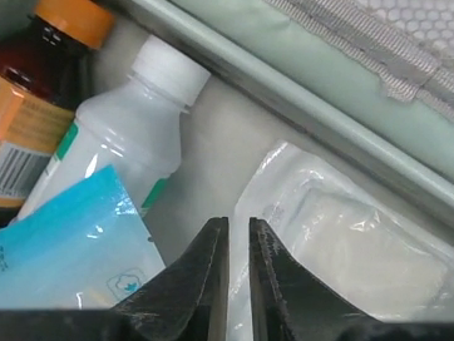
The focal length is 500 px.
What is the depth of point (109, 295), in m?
0.189
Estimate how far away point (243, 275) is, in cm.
21.3
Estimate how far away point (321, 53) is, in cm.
13.8
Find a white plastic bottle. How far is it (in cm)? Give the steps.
Location: (124, 128)
Edges: (74, 120), (170, 175)
Size in pixels = √((170 − 74)² + (175 − 120)²) = 111 px
True size ≈ 4.1 cm
Distance = focal length × true size ÷ size in pixels = 500 × 4.1 ÷ 111 = 18.5 cm
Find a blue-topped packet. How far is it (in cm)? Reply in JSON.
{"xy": [79, 253], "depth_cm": 18.2}
